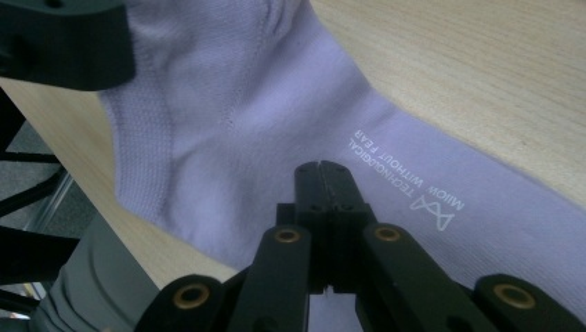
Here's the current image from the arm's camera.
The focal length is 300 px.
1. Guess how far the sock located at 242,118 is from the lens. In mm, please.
The sock located at 242,118 sits about 117 millimeters away.
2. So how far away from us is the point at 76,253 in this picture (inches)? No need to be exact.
Maybe 10 inches.
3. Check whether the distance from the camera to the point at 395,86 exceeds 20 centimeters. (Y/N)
N.
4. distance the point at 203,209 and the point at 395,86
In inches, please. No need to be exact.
Best guess: 4 inches.
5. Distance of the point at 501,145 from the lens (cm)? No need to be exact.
Looks like 10 centimeters.
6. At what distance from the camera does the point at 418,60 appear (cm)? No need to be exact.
The depth is 11 centimeters.
